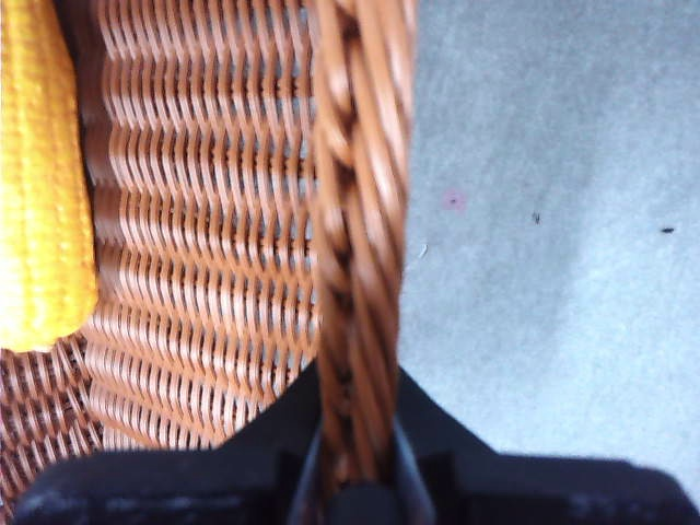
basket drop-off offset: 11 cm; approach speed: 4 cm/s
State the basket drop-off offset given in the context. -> The basket drop-off offset is 11 cm.
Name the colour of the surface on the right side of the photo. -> The surface is a pale bluish grey.
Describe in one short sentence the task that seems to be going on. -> The gripper seems to be grasping the rim of a basket, perhaps to move it.
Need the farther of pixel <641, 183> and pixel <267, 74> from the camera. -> Pixel <641, 183>.
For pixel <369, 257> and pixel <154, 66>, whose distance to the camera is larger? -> Pixel <154, 66>.
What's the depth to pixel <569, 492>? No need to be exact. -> 5 centimetres.
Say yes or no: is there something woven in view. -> Yes, there is.
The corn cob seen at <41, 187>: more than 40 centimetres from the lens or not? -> No.
